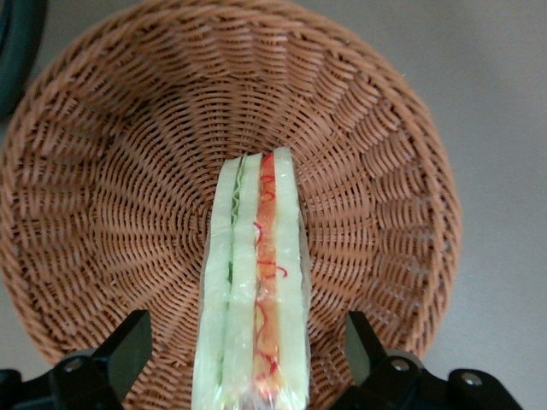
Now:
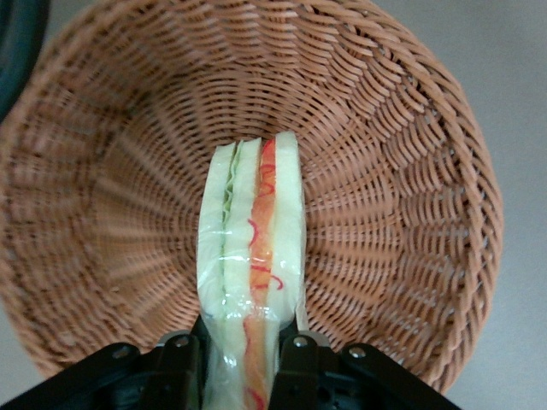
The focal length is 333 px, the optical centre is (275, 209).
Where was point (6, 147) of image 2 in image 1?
[14, 151]
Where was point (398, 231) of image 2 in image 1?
[374, 233]
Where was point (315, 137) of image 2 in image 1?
[301, 147]
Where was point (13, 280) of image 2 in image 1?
[19, 274]
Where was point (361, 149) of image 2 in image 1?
[342, 158]
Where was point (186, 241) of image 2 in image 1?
[182, 239]
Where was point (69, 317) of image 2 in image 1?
[71, 308]
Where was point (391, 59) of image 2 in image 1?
[368, 83]
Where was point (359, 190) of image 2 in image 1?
[340, 195]
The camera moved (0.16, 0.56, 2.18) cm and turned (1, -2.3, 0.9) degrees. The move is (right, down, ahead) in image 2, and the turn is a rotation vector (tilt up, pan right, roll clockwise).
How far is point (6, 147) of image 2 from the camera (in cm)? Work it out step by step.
Same point in image 1: (14, 151)
Lens distortion: small
Corrected for the turn = (14, 151) rotated by (-1, 2.3, -0.9) degrees = (35, 162)
Shift in x = 35 - 6 = 29 px
Pixels from centre = 35 - 275 = -240 px
Depth = (focal length * move right - pixels from centre * move ahead) / shift = (333 * 0.16 - (-240) * 2.18) / 29 = (53.28 - (-523.2)) / 29 = 576.48 / 29 = 19.9 cm
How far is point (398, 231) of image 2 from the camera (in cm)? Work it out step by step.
Same point in image 1: (374, 233)
Lens distortion: small
Corrected for the turn = (374, 233) rotated by (-1, 2.3, -0.9) degrees = (389, 238)
Shift in x = 389 - 398 = -9 px, too small to triangulate
Depth: about 21.2 cm
